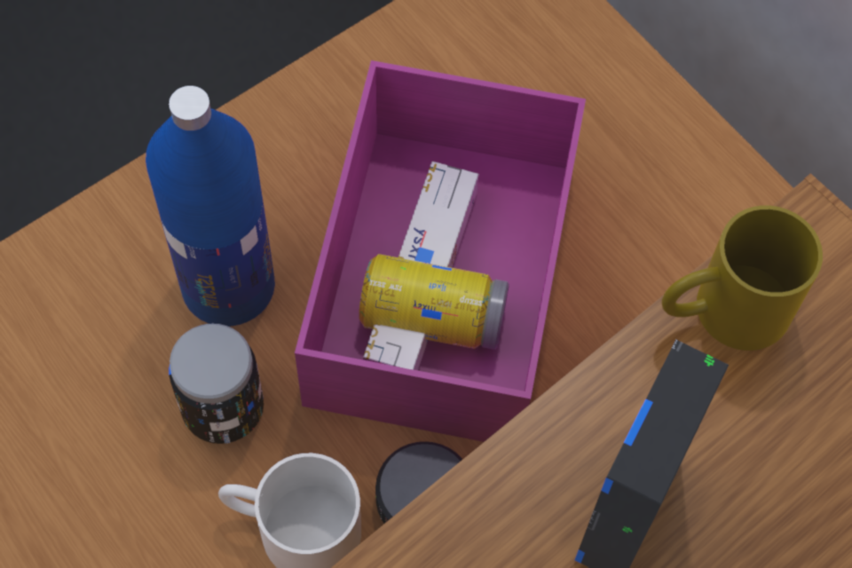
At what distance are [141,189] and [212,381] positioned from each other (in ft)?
0.929

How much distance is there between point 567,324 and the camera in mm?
1432

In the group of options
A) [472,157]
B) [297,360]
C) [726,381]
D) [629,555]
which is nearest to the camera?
[629,555]

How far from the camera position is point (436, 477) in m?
1.326

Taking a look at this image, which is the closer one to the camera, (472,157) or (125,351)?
(125,351)

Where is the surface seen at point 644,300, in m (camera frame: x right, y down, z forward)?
(0.206, 0.015, 1.444)

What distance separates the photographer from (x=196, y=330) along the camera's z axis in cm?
130.3

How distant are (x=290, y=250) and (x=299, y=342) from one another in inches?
7.56

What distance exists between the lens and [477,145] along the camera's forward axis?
58.92 inches

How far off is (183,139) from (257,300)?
0.845 ft

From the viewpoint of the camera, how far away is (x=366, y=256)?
4.774 feet

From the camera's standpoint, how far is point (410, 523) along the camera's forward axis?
1.049 m

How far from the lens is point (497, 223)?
1.474 m

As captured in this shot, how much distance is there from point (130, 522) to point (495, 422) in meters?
0.330

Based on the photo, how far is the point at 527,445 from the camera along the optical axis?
42.32 inches

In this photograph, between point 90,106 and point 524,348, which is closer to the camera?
point 524,348

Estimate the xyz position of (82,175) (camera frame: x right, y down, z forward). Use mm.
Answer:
(-514, -163, 2302)
